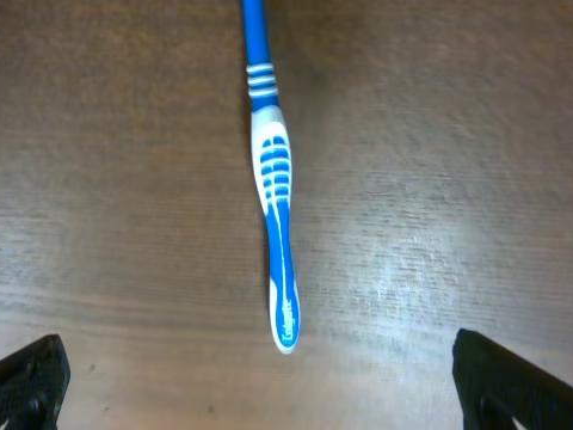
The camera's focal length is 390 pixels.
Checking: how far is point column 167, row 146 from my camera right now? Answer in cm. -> 14.2 cm.
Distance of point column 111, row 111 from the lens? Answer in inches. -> 5.3 in.
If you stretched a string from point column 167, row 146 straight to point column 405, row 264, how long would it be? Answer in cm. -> 10.9 cm.
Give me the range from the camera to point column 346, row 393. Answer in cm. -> 21.1 cm.
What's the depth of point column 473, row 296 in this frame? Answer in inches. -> 7.0 in.
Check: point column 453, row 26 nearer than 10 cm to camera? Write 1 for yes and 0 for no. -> 0
